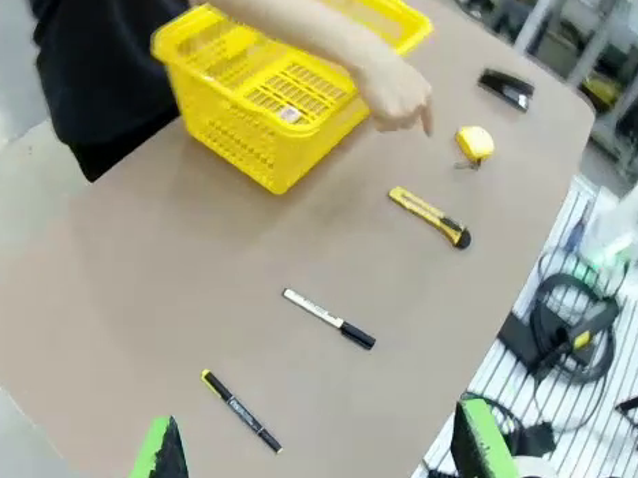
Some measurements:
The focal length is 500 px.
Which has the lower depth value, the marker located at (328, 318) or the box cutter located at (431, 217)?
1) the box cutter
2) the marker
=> 2) the marker
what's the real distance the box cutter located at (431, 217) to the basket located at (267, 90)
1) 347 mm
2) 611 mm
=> 1) 347 mm
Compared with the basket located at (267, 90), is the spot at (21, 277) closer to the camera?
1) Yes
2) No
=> 1) Yes
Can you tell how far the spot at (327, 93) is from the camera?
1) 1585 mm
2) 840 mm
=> 2) 840 mm
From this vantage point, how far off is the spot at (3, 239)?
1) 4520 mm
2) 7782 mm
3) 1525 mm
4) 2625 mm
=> 3) 1525 mm
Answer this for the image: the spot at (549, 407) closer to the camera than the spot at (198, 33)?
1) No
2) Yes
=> 1) No
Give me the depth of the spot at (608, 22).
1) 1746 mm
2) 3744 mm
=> 1) 1746 mm
